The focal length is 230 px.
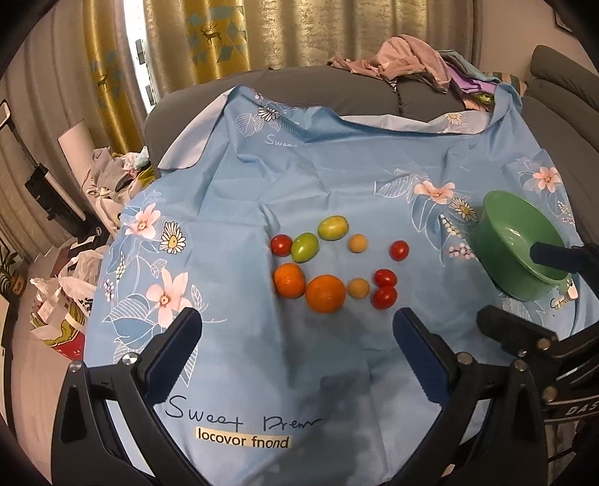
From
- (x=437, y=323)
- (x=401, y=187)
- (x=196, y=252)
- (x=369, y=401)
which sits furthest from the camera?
(x=401, y=187)

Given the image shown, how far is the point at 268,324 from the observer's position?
0.233 metres

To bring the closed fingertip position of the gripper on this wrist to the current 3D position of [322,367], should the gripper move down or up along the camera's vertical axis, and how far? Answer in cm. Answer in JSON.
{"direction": "down", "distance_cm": 8.8}

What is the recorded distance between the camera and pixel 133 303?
0.889ft

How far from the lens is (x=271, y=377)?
0.210 meters

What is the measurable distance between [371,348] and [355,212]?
22.4 cm

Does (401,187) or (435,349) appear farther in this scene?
(401,187)

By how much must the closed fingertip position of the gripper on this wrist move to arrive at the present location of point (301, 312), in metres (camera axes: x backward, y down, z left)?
(-0.134, 0.046, -0.003)

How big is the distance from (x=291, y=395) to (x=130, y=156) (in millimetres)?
779

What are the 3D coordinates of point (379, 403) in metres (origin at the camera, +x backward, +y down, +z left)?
(-0.171, 0.152, -0.076)

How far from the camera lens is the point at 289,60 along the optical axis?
0.760 meters

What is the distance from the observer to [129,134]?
0.770 m

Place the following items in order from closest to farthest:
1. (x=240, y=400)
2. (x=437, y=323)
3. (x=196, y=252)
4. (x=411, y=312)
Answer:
(x=411, y=312) < (x=240, y=400) < (x=437, y=323) < (x=196, y=252)

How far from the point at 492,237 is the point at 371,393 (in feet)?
0.825

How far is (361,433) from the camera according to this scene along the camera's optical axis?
0.508 ft

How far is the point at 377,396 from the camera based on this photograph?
0.174 metres

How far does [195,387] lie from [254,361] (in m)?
0.078

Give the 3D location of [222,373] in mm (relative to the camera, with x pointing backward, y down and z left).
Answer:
(-213, 142, 85)

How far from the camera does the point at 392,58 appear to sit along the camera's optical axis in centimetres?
48.4

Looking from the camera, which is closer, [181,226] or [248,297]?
[248,297]

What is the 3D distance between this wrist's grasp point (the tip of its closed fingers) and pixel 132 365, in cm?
9.5

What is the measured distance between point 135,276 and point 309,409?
12.64 inches

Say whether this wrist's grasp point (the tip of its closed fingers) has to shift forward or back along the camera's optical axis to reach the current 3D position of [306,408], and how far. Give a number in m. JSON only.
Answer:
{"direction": "forward", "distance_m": 0.044}

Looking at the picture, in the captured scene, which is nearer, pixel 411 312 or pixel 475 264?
pixel 411 312

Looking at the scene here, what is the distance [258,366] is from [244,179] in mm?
369

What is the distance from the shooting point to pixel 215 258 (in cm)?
32.0

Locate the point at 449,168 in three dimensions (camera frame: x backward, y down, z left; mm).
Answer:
(-426, -175, -343)
